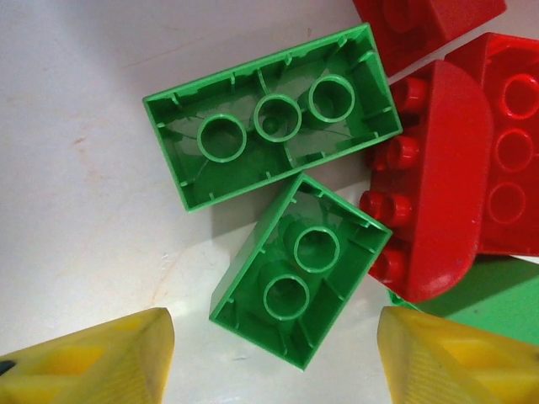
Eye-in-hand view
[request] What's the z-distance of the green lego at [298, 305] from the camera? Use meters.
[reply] 0.094
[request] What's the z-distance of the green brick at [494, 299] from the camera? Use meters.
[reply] 0.091
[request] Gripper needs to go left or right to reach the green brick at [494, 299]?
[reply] right
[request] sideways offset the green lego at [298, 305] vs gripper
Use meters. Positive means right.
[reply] 0.007
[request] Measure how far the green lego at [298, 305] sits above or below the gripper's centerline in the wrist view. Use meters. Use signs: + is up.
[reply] 0.005
